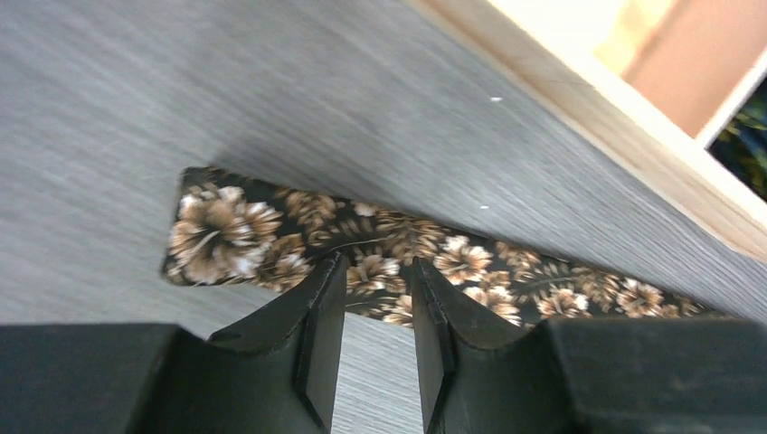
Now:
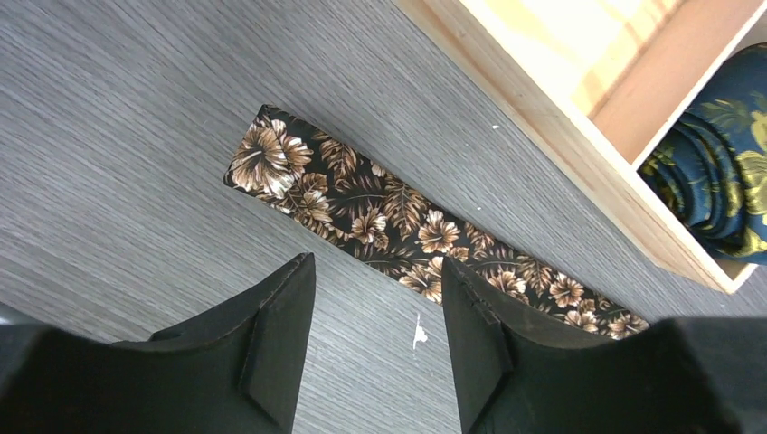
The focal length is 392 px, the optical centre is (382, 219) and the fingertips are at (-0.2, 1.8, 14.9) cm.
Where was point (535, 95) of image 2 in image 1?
[539, 56]
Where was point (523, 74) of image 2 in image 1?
[516, 30]
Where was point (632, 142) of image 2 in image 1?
[699, 101]
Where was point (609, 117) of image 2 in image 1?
[660, 68]
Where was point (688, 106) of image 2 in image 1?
out of view
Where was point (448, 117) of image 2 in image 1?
[428, 96]
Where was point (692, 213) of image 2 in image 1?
out of view
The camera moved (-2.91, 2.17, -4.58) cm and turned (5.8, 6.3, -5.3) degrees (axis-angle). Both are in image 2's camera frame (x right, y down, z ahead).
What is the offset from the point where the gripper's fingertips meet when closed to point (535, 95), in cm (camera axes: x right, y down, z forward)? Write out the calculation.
Same point in image 1: (539, 56)
Lens distortion: small
With the camera's turn undone = (539, 56) rotated by (-5.8, -6.3, 5.3) degrees = (498, 118)
Shift in x = 498 − 535 = -37 px
Pixels from centre = 498 − 382 = 116 px
Depth = (focal length × move right − pixels from centre × move ahead) ÷ shift = (392 × (-2.91) − 116 × (-4.58)) ÷ (-37) = (-1140.72 − (-531.28)) ÷ (-37) = -609.44 ÷ (-37) = 16.5 cm
Right of the camera = (x − centre x) × depth ÷ focal length = (535 − 382) × 16.5 ÷ 392 = 6.4 cm
Down from the camera = (y − centre y) × depth ÷ focal length = (95 − 219) × 16.5 ÷ 392 = -5.2 cm
From the fingertips = (right, down, depth) − fingertips = (6.4, -5.2, 16.5) − (-0.2, 1.8, 14.9) = (6.6, -7.0, 1.6) cm
Would the fingertips close on that exact spot? no
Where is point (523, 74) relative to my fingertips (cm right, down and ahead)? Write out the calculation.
Same point in image 1: (516, 30)
Lens distortion: small
With the camera's turn undone = (516, 30) rotated by (-5.8, -6.3, 5.3) degrees = (479, 92)
Shift in x = 479 − 523 = -44 px
Pixels from centre = 479 − 382 = 97 px
Depth = (focal length × move right − pixels from centre × move ahead) ÷ shift = (392 × (-2.91) − 97 × (-4.58)) ÷ (-44) = (-1140.72 − (-444.26)) ÷ (-44) = -696.46 ÷ (-44) = 15.8 cm
Right of the camera = (x − centre x) × depth ÷ focal length = (523 − 382) × 15.8 ÷ 392 = 5.7 cm
Down from the camera = (y − centre y) × depth ÷ focal length = (74 − 219) × 15.8 ÷ 392 = -5.8 cm
From the fingertips = (right, down, depth) − fingertips = (5.7, -5.8, 15.8) − (-0.2, 1.8, 14.9) = (5.9, -7.6, 0.9) cm
Would the fingertips close on that exact spot? no
